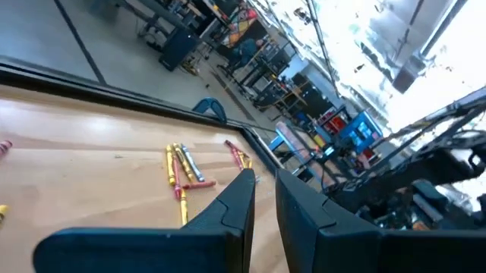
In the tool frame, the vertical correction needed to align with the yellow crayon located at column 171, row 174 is 13 cm down.
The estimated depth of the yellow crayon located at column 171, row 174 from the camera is 39 cm.
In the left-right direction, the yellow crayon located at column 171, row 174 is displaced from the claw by 13 cm left.
